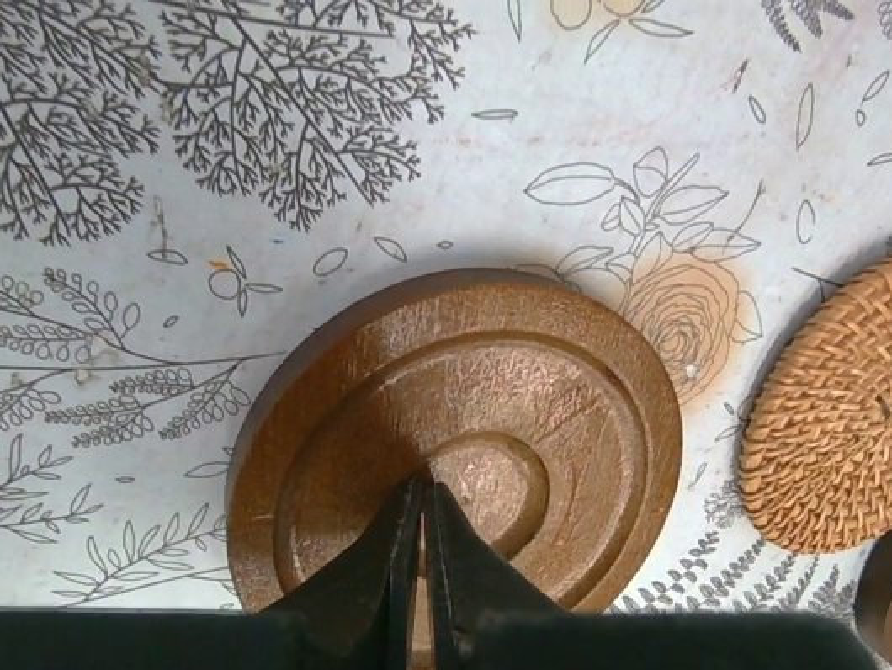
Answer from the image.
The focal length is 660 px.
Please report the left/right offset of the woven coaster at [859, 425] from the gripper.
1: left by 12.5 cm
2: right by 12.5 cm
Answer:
2
